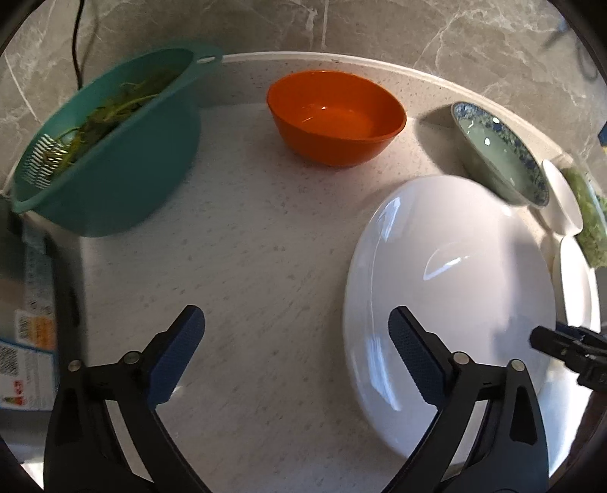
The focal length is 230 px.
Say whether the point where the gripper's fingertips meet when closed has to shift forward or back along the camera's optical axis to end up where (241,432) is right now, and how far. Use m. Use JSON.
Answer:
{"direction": "back", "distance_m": 0.025}

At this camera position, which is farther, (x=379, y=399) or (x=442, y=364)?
(x=379, y=399)

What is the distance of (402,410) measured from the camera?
111 millimetres

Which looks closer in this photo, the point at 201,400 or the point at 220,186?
the point at 201,400

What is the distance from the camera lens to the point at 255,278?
0.15 meters

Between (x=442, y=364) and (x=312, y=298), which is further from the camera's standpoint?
(x=312, y=298)

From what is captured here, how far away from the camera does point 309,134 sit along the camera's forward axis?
15.9 centimetres

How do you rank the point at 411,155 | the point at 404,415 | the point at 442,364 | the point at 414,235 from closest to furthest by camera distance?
the point at 442,364 < the point at 404,415 < the point at 414,235 < the point at 411,155

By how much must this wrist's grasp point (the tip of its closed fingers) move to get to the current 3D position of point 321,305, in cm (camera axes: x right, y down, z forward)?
(1.4, 0.4, 1.1)

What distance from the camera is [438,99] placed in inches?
8.86

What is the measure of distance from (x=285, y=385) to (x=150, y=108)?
0.18 m

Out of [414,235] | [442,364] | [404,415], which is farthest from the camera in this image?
[414,235]

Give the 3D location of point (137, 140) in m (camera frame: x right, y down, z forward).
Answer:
(-0.103, -0.066, 0.112)

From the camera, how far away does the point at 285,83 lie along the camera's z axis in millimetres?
197

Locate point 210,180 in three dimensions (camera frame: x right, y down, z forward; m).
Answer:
(-0.075, -0.054, 0.182)

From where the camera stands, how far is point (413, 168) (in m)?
0.20

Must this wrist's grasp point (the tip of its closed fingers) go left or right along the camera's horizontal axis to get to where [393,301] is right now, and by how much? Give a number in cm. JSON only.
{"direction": "right", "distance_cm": 6.2}

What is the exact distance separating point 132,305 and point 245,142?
0.17 metres

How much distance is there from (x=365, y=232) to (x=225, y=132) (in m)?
0.17

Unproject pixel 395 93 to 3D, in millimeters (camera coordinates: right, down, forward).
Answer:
(121, -189, 231)

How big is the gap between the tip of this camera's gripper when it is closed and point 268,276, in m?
0.03

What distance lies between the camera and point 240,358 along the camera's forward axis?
12.7 centimetres

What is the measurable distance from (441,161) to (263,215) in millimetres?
202

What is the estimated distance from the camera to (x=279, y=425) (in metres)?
0.11

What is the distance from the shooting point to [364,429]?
0.353 feet

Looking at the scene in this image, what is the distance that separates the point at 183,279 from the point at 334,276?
0.10 meters

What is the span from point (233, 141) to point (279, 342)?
0.592ft
